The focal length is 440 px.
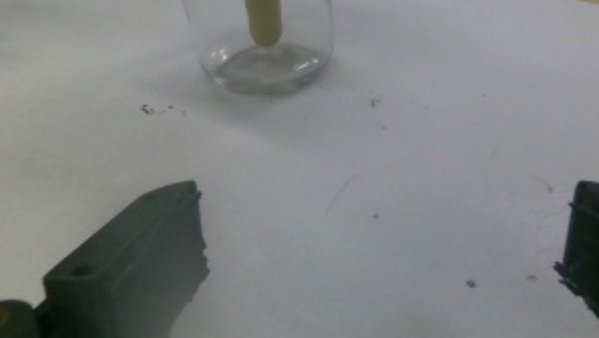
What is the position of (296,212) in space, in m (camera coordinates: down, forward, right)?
(0.018, 0.185, -0.001)

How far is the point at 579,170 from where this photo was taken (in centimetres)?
18.4

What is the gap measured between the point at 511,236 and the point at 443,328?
1.98 inches

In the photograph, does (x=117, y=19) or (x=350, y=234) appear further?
(x=117, y=19)

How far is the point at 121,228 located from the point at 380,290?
9.9 cm

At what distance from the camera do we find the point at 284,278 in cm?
16.0

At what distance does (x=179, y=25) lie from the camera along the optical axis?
0.36 metres

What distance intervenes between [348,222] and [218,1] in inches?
5.27

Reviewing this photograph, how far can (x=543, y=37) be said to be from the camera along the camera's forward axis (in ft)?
0.94

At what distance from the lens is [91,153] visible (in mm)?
234

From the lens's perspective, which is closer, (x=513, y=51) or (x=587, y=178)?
(x=587, y=178)

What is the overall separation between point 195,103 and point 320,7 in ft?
0.30

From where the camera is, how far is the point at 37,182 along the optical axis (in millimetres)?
220

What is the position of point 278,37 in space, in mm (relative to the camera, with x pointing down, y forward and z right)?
(-71, 240, -11)

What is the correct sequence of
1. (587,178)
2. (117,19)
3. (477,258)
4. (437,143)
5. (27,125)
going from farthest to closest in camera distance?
(117,19) > (27,125) > (437,143) > (587,178) > (477,258)

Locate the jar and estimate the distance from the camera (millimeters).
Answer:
(254, 17), 231 millimeters

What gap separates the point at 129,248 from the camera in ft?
0.23

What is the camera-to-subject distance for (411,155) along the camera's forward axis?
0.671 ft
